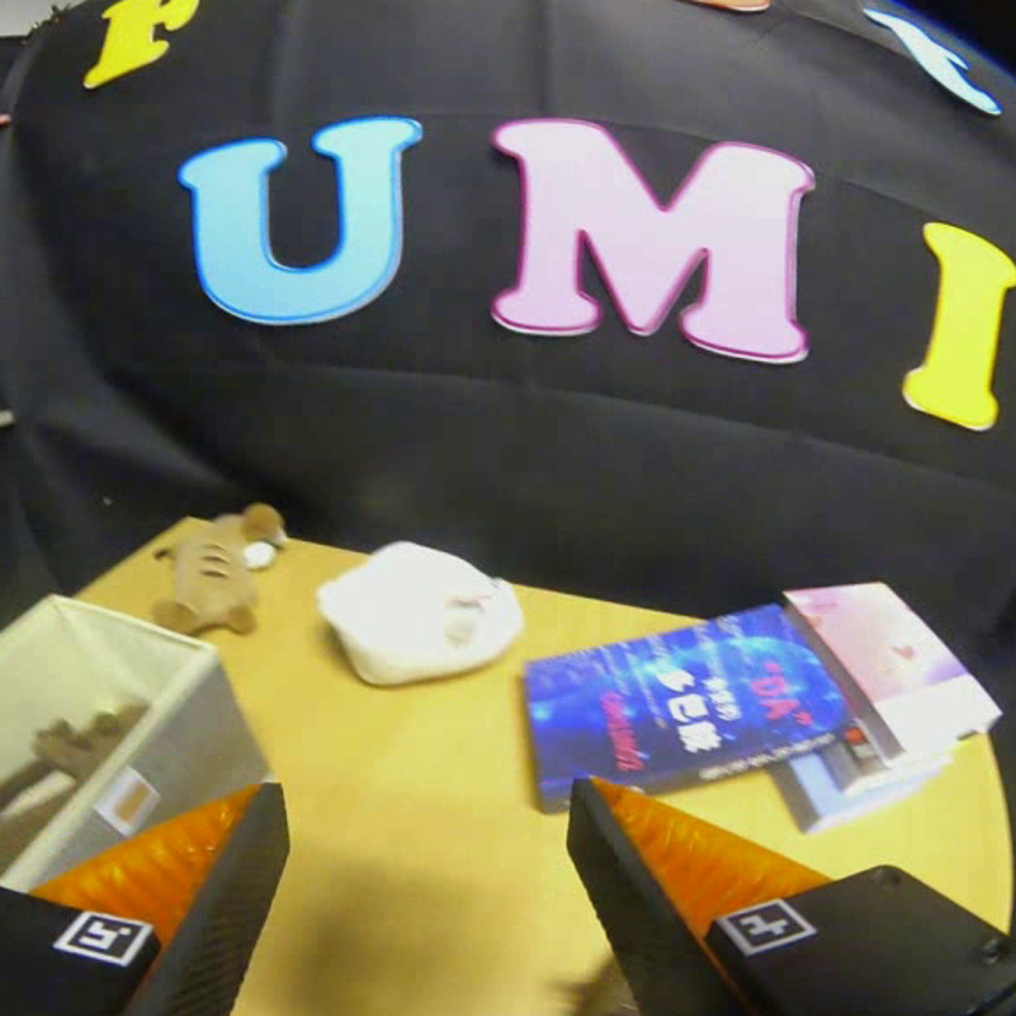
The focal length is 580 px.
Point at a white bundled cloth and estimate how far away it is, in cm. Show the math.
Position in the image: (427, 620)
Opposite edges: (349, 656), (484, 575)
Size in pixels = √((484 - 349)² + (656 - 575)²) = 157 px
True size ≈ 15.2 cm
Depth = focal length × true size / size in pixels = 580 × 15.2 / 157 = 56.2 cm
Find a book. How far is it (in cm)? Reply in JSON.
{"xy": [694, 705], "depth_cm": 43.1}
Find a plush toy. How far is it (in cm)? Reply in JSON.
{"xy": [215, 593], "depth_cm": 62.7}
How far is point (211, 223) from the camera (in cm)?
62.8
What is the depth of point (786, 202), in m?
0.41
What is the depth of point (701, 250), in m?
0.48
